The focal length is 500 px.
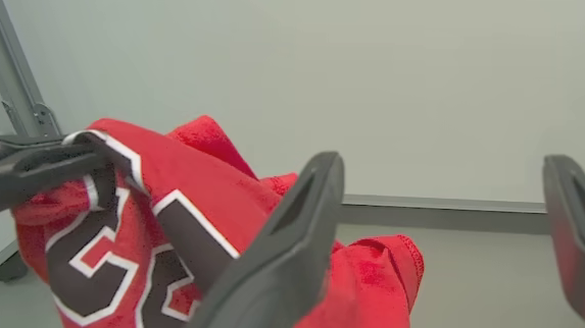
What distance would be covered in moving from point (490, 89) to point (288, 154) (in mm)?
349

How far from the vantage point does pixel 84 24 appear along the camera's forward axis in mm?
860

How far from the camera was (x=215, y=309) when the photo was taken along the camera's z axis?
78 mm

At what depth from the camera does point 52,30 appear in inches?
34.93

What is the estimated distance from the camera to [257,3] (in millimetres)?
732

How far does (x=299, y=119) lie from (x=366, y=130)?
10.7cm

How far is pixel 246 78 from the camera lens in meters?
0.807

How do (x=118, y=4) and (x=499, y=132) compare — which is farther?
(x=118, y=4)

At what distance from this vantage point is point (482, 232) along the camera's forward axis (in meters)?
0.813

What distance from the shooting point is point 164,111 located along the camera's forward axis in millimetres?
897

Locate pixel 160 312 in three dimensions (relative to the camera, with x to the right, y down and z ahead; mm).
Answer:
(-47, 56, 210)

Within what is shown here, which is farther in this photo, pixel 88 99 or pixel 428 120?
pixel 88 99

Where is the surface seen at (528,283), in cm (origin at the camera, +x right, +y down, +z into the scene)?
(34.5, 18.3, 69.9)

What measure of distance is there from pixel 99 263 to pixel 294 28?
1.891ft

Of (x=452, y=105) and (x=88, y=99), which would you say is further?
(x=88, y=99)

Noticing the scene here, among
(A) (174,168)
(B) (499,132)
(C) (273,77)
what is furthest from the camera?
(C) (273,77)

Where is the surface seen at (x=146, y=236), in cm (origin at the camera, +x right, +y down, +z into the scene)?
(-5.3, 2.7, 21.2)

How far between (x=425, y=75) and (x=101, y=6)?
0.500 m

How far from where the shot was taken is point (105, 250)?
0.686 ft

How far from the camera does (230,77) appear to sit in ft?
2.676

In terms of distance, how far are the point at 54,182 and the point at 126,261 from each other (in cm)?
3.7

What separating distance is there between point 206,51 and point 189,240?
0.646 m

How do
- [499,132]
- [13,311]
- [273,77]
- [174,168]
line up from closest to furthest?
[174,168], [499,132], [273,77], [13,311]
